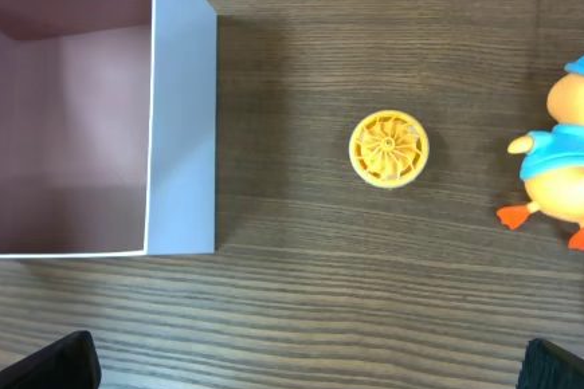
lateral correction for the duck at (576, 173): Right.
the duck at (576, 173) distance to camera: 24.1 cm.
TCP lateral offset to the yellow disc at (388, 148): Right: 4.5 cm.
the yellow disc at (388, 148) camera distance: 28.4 cm.
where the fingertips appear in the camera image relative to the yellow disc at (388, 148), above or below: Below.
